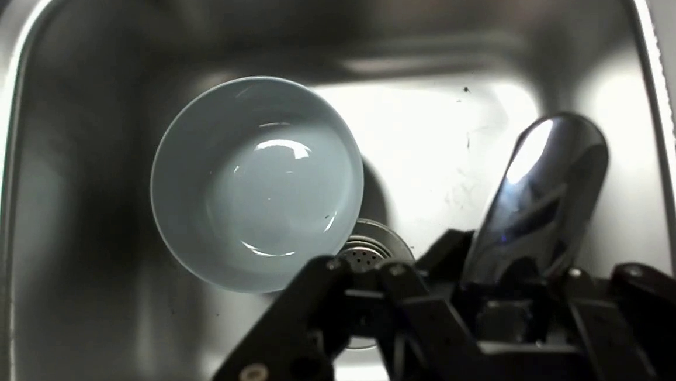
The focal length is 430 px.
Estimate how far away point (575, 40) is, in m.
0.34
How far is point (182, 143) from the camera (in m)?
0.38
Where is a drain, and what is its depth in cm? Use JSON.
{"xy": [363, 254], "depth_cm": 41.2}
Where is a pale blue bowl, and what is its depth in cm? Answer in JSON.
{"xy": [257, 181], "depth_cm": 42.1}
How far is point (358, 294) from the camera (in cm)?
11.3
